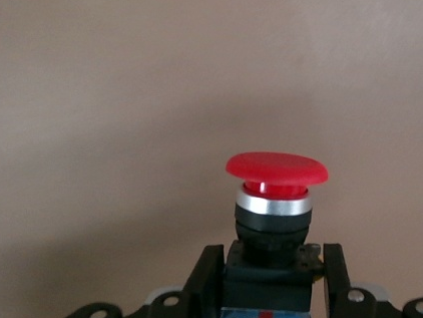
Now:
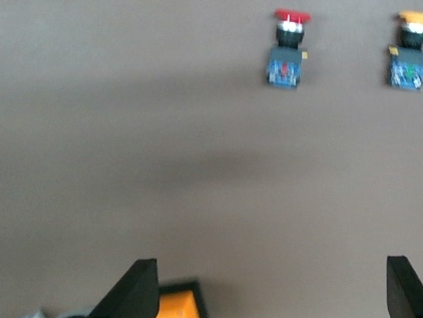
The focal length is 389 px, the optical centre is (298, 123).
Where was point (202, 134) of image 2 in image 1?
[336, 185]
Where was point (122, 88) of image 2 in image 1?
[243, 153]
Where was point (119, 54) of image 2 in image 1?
[235, 118]
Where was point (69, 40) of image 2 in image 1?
[180, 114]
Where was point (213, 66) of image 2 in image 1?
[336, 110]
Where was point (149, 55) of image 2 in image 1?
[267, 112]
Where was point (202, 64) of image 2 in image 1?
[325, 110]
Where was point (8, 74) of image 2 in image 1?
[120, 163]
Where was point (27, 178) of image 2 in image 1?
[153, 270]
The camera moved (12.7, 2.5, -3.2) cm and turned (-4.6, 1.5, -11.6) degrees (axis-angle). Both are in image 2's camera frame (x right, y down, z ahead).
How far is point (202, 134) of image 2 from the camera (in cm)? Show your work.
In image 1: (336, 185)
Lens distortion: small
Without the rotation = (336, 185) rotated by (4.6, -1.5, 11.6) degrees = (316, 159)
Parallax in x = 316 - 202 = 114 px
Pixels from centre = 316 - 298 = 18 px
Depth = (focal length * move right - pixels from centre * move ahead) / parallax = (389 * 12.7 - 18 * (-3.2)) / 114 = (4940.3 - (-57.6)) / 114 = 4997.9 / 114 = 43.8 cm
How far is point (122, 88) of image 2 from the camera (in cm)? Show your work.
In image 1: (243, 153)
Lens distortion: small
Without the rotation = (243, 153) rotated by (4.6, -1.5, 11.6) degrees = (231, 109)
Parallax in x = 231 - 122 = 109 px
Pixels from centre = 231 - 298 = -67 px
Depth = (focal length * move right - pixels from centre * move ahead) / parallax = (389 * 12.7 - (-67) * (-3.2)) / 109 = (4940.3 - 214.4) / 109 = 4725.9 / 109 = 43.4 cm
